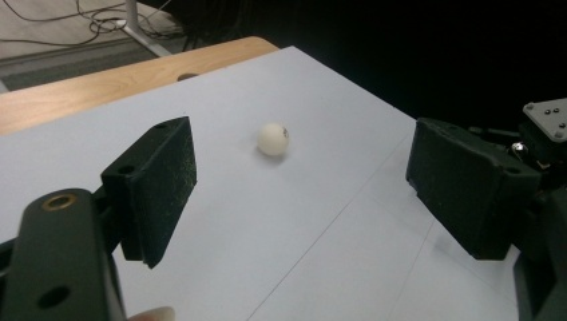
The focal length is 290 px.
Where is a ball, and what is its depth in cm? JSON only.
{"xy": [273, 139], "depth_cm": 34.3}
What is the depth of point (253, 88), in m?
0.469
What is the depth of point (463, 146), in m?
0.081
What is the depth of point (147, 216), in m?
0.074
